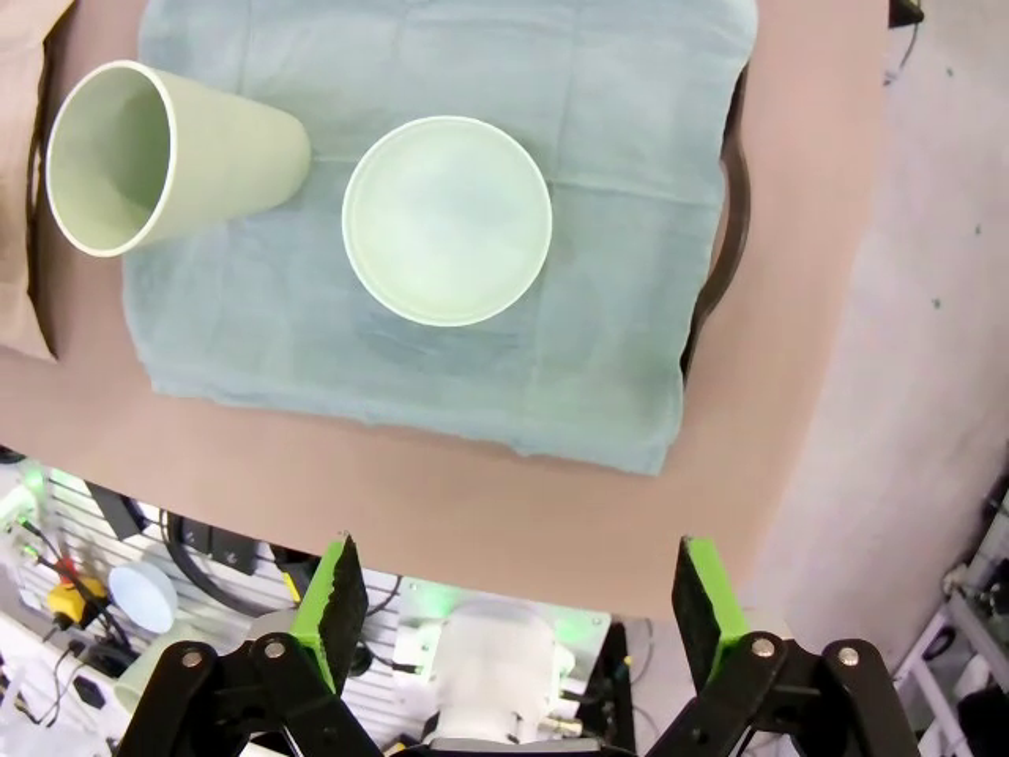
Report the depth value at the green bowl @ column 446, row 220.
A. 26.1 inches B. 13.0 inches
B. 13.0 inches
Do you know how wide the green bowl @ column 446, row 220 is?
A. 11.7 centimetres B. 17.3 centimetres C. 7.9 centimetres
A. 11.7 centimetres
